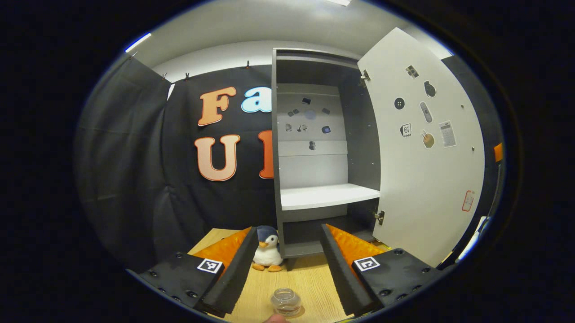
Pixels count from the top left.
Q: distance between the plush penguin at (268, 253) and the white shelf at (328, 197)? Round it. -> 13 inches
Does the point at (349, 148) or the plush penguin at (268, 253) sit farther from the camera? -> the point at (349, 148)
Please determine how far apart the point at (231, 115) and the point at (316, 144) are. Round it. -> 23 inches
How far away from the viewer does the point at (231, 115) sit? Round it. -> 33 inches
